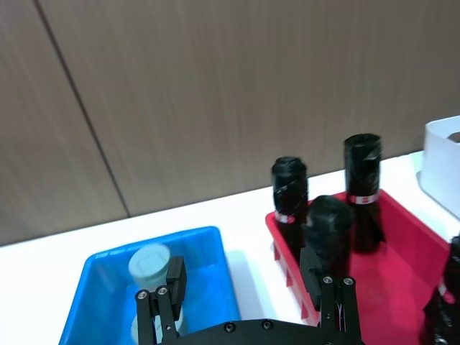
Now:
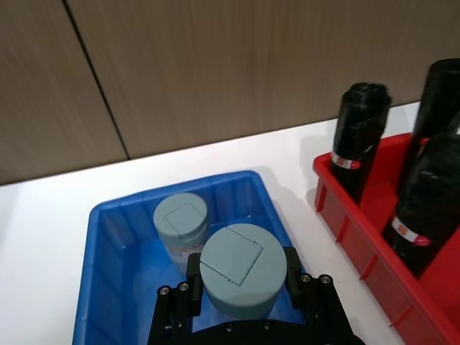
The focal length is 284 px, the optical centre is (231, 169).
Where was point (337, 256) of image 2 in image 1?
[287, 299]
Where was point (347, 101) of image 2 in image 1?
[275, 171]
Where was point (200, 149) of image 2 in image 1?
[188, 207]
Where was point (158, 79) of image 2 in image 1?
[150, 153]
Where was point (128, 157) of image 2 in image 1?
[128, 215]
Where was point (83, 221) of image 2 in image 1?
hidden
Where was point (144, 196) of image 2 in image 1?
[128, 247]
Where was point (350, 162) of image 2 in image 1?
[286, 217]
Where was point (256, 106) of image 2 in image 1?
[233, 169]
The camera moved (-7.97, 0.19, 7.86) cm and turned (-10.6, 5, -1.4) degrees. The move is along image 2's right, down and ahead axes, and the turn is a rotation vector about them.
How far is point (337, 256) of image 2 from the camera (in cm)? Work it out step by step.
In image 1: (287, 299)
Lens distortion: small
Corrected for the turn = (287, 299) rotated by (10.6, -5, 1.4) degrees = (257, 240)
Shift in x = 257 - 337 = -80 px
Pixels from centre = 257 - 231 = 26 px
Depth = (focal length * move right - pixels from centre * move ahead) / shift = (284 * (-7.97) - 26 * 7.86) / (-80) = (-2263.48 - 204.36) / (-80) = -2467.84 / (-80) = 30.8 cm
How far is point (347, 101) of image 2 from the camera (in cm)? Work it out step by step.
In image 1: (275, 171)
Lens distortion: small
Corrected for the turn = (275, 171) rotated by (10.6, -5, 1.4) degrees = (251, 119)
Shift in x = 251 - 347 = -96 px
Pixels from centre = 251 - 231 = 20 px
Depth = (focal length * move right - pixels from centre * move ahead) / shift = (284 * (-7.97) - 20 * 7.86) / (-96) = (-2263.48 - 157.2) / (-96) = -2420.68 / (-96) = 25.2 cm
